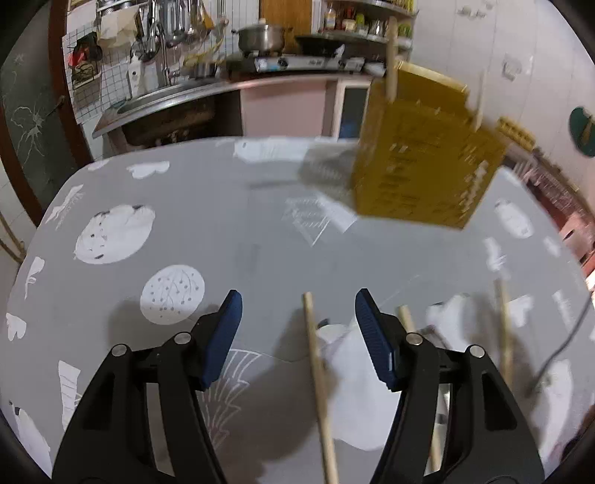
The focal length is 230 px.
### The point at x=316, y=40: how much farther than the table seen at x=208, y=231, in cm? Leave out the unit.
75.6

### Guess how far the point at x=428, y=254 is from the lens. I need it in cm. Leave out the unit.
20.9

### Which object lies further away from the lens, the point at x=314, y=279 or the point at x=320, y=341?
point at x=314, y=279

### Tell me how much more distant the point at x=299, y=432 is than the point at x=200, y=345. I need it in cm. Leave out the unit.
3.5

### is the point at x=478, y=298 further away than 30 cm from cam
nope

